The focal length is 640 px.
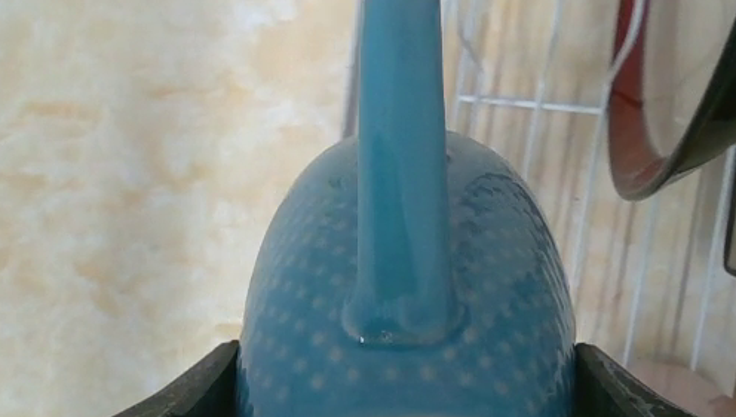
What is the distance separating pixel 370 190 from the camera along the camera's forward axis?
10.7 cm

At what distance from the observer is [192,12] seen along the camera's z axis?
0.43 m

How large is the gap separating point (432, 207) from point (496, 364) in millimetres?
28

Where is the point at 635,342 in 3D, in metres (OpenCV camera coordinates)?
(0.135, 0.067, 0.306)

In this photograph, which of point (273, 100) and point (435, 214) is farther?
point (273, 100)

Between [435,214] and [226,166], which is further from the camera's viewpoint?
[226,166]

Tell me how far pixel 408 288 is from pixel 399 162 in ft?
0.07

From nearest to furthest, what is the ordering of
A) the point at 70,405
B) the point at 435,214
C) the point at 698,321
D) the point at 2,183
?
the point at 435,214
the point at 698,321
the point at 70,405
the point at 2,183

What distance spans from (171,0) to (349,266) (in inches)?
14.73

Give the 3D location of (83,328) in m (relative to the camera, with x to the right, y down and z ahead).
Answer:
(-0.195, 0.084, 0.456)

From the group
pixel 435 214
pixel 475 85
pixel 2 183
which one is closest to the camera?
pixel 435 214

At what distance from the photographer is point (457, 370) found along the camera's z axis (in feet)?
0.33

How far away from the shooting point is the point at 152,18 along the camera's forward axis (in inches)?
17.49

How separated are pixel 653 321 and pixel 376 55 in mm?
248

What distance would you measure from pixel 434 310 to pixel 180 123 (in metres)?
0.36

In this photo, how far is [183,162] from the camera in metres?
0.43

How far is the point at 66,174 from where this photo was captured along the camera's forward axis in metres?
0.47

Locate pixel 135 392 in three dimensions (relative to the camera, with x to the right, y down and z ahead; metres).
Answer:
(-0.154, 0.123, 0.435)

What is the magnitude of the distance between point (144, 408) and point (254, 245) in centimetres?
30.1

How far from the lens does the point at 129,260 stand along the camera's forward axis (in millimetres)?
442

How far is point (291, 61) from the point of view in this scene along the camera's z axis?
0.40 metres

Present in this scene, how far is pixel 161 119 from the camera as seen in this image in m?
0.44

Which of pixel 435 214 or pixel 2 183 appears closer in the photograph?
pixel 435 214
